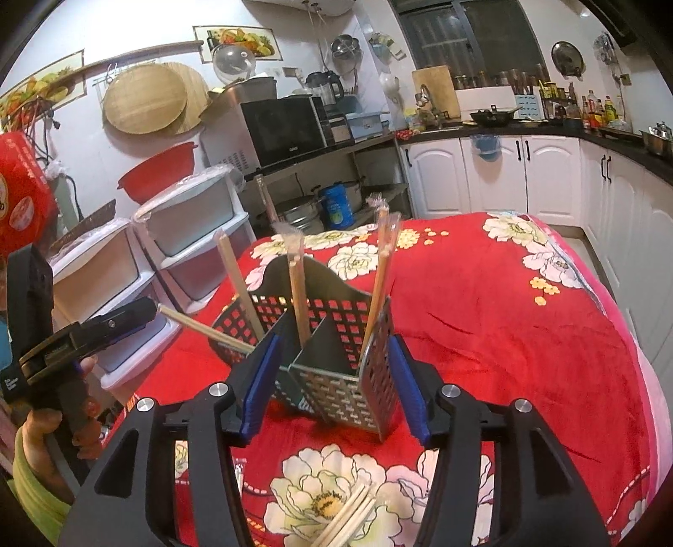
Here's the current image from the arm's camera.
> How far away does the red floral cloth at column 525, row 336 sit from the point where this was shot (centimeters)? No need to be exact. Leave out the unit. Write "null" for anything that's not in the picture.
23
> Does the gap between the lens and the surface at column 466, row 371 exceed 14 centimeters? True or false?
True.
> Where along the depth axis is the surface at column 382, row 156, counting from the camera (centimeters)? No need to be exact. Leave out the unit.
167
